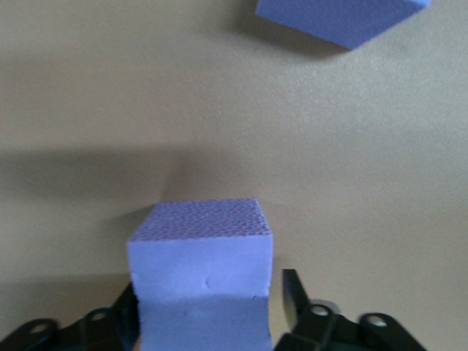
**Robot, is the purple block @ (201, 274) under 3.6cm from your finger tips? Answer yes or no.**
no

